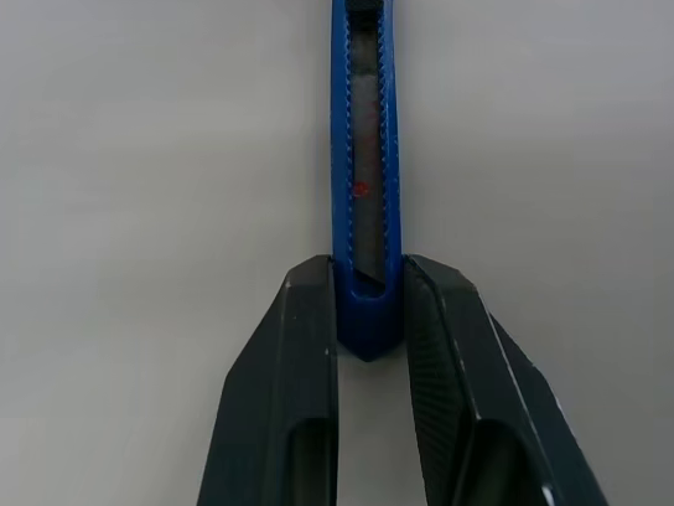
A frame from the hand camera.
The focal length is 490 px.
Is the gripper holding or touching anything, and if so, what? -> A blue utility cutter
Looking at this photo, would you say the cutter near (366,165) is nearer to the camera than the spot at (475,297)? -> No.
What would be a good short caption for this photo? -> Blue utility cutter between dark gripper jaws
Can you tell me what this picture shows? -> Two dark gripper jaws close around the end of a slim blue cutter against a plain, pale grey surface.
